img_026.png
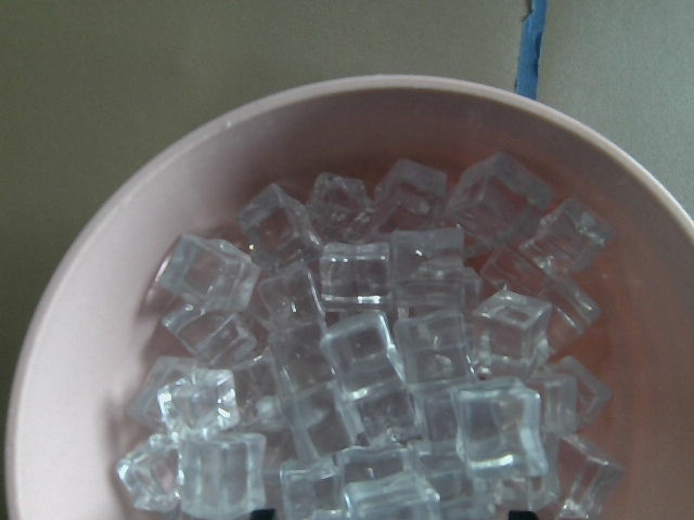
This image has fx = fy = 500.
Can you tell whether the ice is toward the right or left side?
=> left
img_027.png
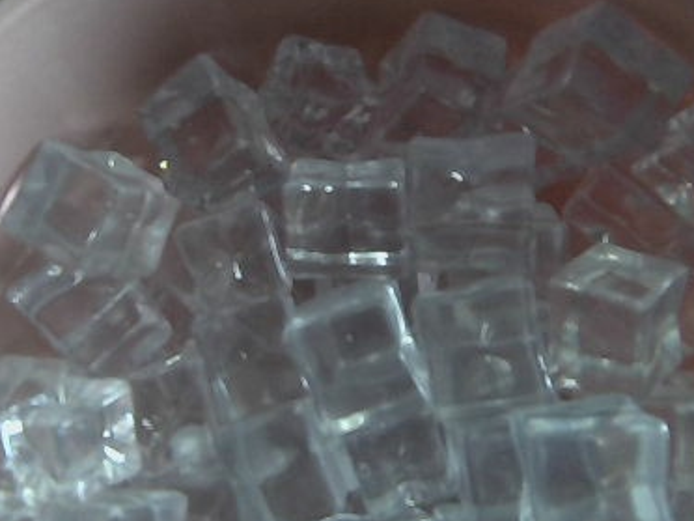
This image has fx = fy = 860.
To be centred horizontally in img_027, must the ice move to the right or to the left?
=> right
